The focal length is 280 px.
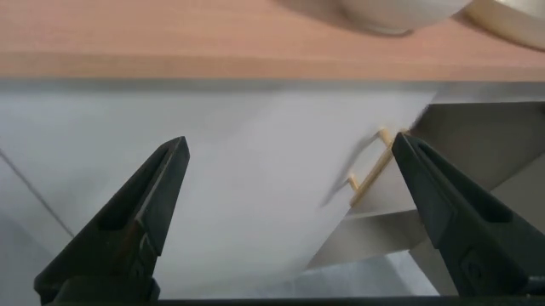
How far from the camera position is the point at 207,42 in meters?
0.153

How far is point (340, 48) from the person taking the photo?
18.5 cm

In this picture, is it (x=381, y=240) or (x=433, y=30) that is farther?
(x=381, y=240)

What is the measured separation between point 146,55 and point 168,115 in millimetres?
59

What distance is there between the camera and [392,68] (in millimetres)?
195

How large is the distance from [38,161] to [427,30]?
331 mm

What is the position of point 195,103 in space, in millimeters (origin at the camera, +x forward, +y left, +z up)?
(199, 55, 38)

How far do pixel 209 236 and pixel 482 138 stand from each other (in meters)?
0.623

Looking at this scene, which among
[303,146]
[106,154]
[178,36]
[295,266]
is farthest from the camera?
[295,266]

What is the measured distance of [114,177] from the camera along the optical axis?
0.234 m

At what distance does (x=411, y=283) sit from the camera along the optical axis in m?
0.912

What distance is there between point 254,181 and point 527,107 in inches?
22.58

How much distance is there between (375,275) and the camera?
35.51 inches

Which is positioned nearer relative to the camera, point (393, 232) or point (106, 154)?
point (106, 154)

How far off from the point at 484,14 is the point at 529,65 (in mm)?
100

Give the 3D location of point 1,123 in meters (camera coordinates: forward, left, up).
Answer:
(0.162, 0.160, 0.020)

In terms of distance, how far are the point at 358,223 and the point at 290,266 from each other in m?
0.319

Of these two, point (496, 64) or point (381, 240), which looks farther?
point (381, 240)

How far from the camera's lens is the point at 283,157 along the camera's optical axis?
0.290 meters

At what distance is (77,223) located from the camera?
277 millimetres

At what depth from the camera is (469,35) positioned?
10.62 inches

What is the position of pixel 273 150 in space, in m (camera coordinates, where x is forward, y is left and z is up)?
(0.275, -0.002, 0.006)

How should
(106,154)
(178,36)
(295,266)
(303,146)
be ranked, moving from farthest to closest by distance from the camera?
(295,266) > (303,146) > (106,154) > (178,36)
